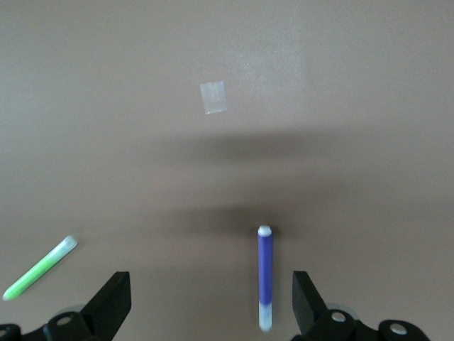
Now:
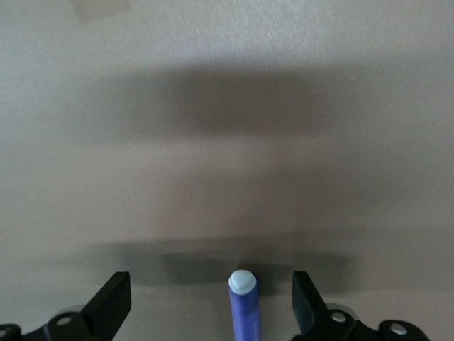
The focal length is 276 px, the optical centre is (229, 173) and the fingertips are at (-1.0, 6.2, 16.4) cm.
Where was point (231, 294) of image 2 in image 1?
[258, 237]
